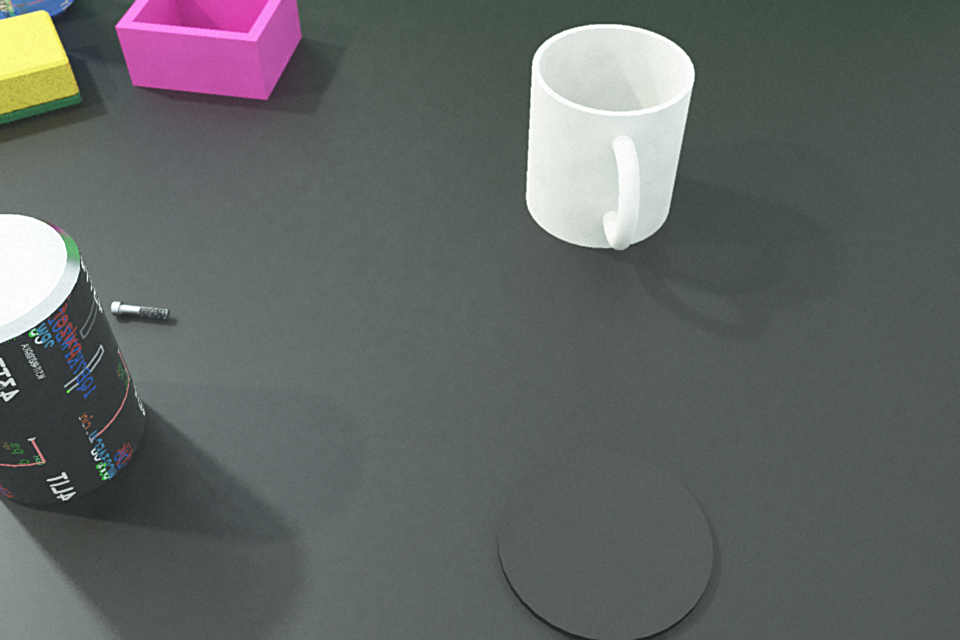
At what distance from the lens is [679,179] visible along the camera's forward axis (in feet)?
1.918

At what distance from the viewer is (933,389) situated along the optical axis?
1.568 feet

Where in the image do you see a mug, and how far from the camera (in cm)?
(606, 140), 49.1 cm

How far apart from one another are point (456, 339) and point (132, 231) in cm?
20.1

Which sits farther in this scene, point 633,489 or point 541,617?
point 633,489

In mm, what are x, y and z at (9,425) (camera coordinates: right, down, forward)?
(-185, 42, 387)

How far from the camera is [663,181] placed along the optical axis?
0.526 metres

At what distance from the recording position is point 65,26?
69.8 centimetres

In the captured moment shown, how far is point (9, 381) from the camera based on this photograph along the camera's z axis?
0.371 m

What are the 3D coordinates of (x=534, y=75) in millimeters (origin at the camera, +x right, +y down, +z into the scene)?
(28, -125, 503)

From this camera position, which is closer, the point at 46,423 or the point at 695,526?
the point at 46,423

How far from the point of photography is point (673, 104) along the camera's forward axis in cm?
48.7

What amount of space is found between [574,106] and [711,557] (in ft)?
0.732

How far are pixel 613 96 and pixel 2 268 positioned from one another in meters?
0.339

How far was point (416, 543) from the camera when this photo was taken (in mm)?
421

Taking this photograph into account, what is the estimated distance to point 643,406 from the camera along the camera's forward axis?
471 mm

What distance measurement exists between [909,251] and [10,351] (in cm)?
45.1
